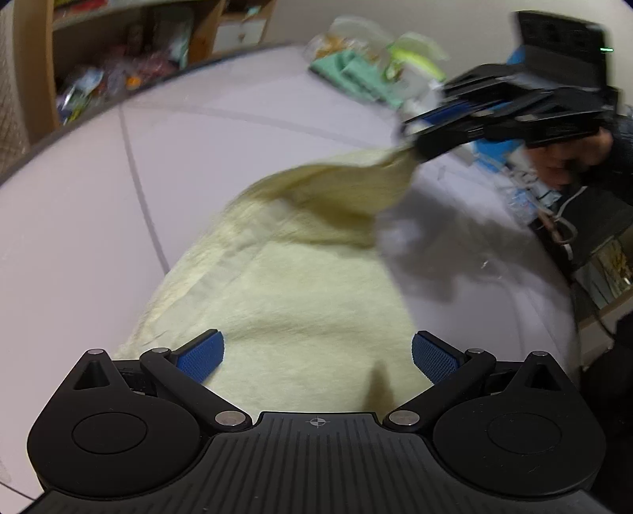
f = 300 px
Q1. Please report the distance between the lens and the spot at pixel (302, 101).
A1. 0.356 m

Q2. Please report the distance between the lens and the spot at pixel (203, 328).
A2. 0.154 m

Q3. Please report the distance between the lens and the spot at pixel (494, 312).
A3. 0.263 m

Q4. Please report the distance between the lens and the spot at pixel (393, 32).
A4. 0.757 m

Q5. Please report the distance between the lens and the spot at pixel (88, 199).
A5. 0.175 m

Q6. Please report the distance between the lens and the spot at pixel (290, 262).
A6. 0.201 m

